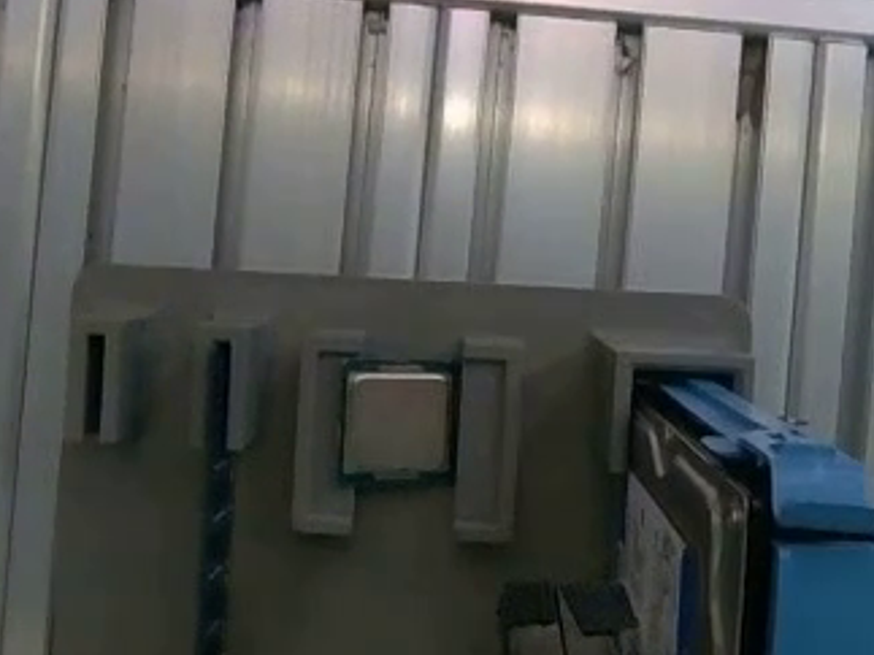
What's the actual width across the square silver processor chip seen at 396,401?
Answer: approx. 3.1 cm
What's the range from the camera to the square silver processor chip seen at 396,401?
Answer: approx. 31.6 cm
